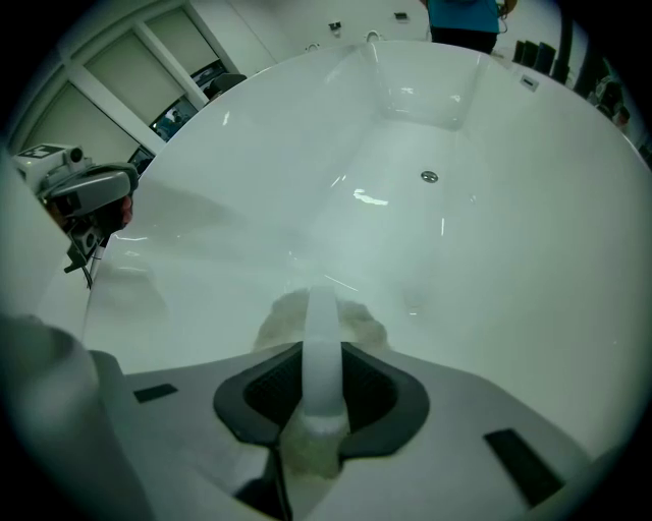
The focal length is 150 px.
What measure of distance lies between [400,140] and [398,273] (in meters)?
0.649

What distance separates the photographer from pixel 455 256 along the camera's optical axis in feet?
1.179

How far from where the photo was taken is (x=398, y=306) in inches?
14.76

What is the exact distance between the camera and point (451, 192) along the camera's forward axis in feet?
1.386

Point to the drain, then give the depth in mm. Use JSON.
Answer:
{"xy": [430, 178], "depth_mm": 464}

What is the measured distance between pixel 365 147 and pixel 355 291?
0.671 meters

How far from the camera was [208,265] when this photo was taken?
0.384 meters

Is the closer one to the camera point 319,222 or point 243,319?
point 243,319

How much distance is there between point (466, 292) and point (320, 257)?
17.01 inches

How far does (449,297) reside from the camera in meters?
0.336

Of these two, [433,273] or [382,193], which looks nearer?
[433,273]

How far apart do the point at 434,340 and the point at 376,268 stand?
247mm

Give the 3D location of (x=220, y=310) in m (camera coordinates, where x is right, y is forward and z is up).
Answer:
(-0.306, 0.383, -0.129)

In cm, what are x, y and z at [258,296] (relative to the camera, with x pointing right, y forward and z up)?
(-20.0, 42.2, -8.9)

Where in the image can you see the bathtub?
(489, 264)

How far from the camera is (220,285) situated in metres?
0.397

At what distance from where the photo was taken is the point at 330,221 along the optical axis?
52.3cm

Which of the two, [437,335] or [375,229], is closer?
[437,335]

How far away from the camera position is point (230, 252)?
416 millimetres
